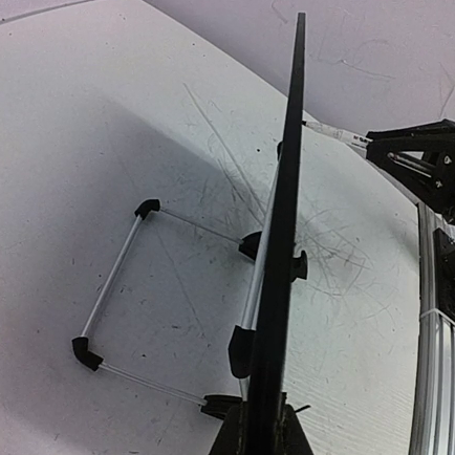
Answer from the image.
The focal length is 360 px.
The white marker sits 0.226 metres from the gripper's fingertips.
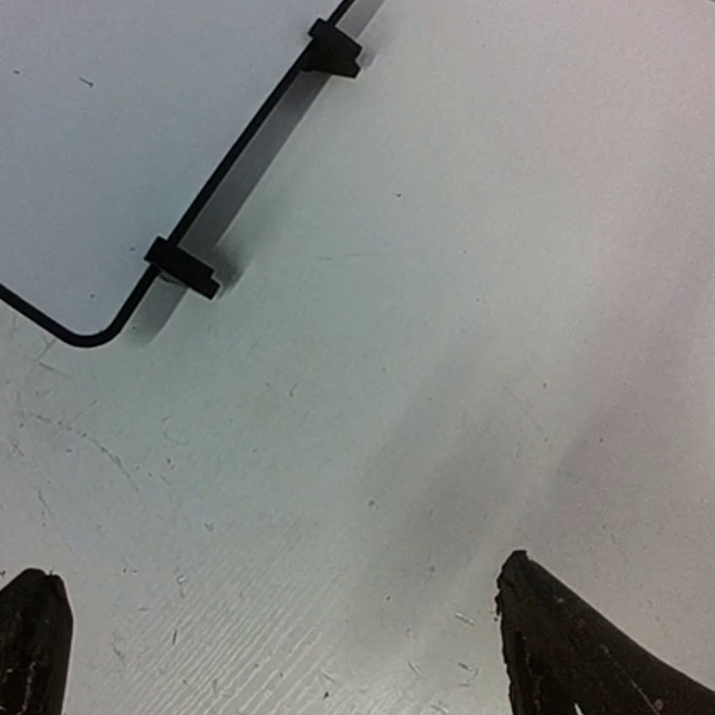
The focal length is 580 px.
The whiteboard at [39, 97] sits 0.252 metres from the gripper's fingertips.
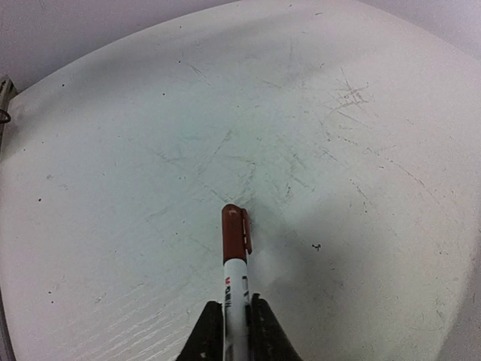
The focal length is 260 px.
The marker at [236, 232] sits 0.044 metres from the gripper's fingertips.
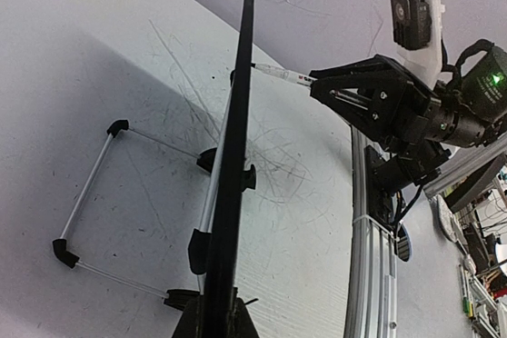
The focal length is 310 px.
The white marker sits 0.209 metres from the gripper's fingertips.
